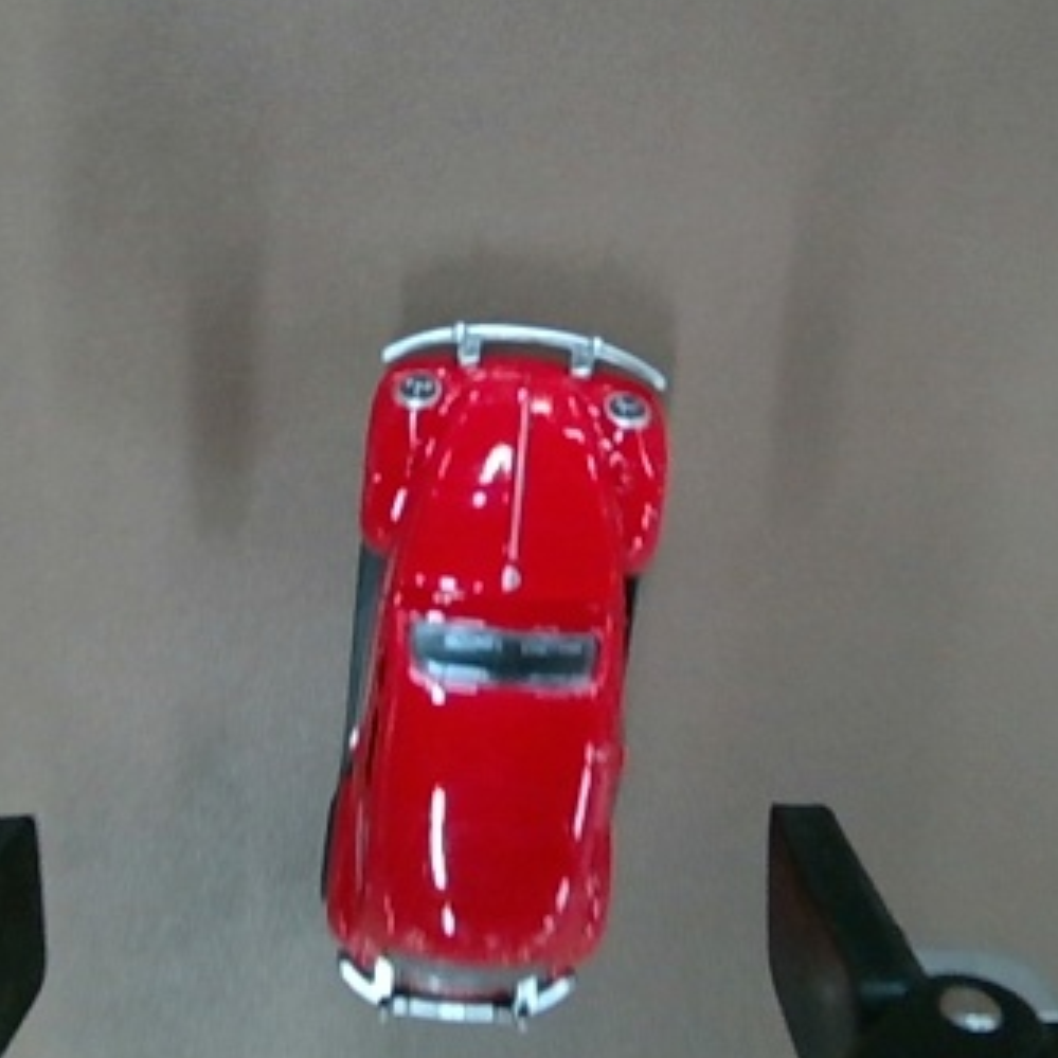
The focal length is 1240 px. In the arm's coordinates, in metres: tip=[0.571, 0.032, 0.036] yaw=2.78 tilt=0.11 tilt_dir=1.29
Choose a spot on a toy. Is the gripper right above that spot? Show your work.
Toy: pixel (513, 497)
Spot straight below the gripper: (414, 814)
Error right in the image ≈ 0.014 m
Error up in the image ≈ 0.044 m
Image right, in the arm's axes = (cos(yaw), sin(yaw)) = (cos(2.78), sin(2.78)) = (-0.935, 0.354)
Image up, in the arm's axes = (-sin(yaw), cos(yaw)) = (-0.354, -0.935)
Move = error right * image right + error up * image up = 0.014 * (-0.935, 0.354) + 0.044 * (-0.354, -0.935) = (-0.029, -0.036) m
Target = tip + move = (0.571, 0.032) + (-0.029, -0.036) = (0.542, -0.004) m
Length of the move = sqrt((-0.029)^2 + (-0.036)^2) = 0.046 m
Lined up (within 0.02 m)? 0.046 >= 0.02, so no
